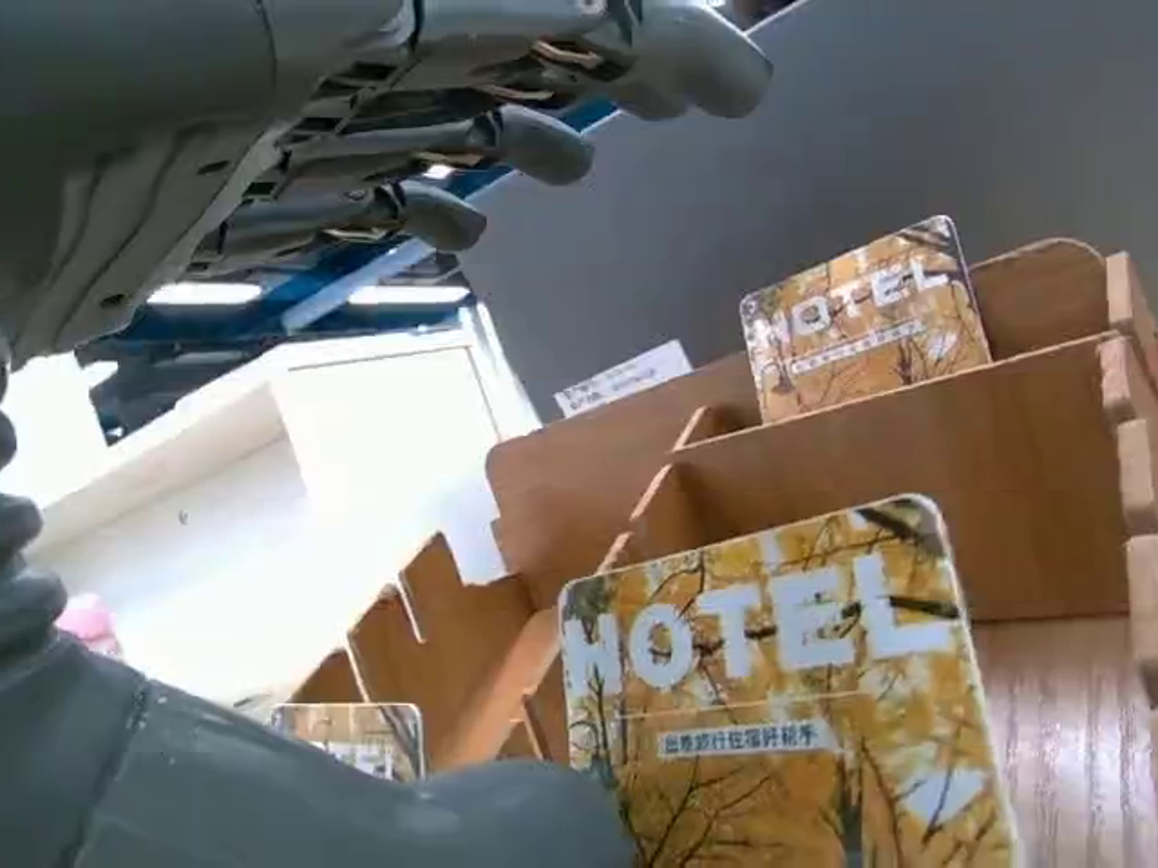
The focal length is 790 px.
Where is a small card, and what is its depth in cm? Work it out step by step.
Pixel: (862, 326)
Endpoints: (747, 348), (969, 287)
Apparent size = √((969 − 747)² + (348 − 287)²) = 230 px
Actual size ≈ 4.7 cm
Distance from the camera = focal length × actual size / apparent size = 790 × 4.7 / 230 = 16.1 cm
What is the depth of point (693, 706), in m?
0.085
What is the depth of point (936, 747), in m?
0.067
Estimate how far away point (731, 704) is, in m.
0.082
